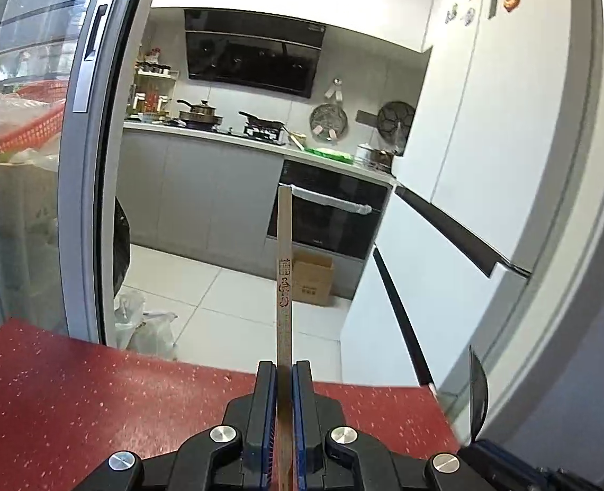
### Depth to the surface at 170,175, please.
1) 178 cm 2) 319 cm
1)

### camera to the surface at 326,277 distance pls
1) 48 cm 2) 92 cm 3) 177 cm
3)

### Is the surface at 207,295 nearer to the camera than the surface at 236,450, or the other way round?
1) the surface at 236,450 2) the surface at 207,295
1)

### camera to the surface at 436,291 distance pls
1) 145 cm 2) 69 cm 3) 33 cm
2)

### Range to the surface at 230,293?
1) 96 cm 2) 172 cm 3) 53 cm
2)

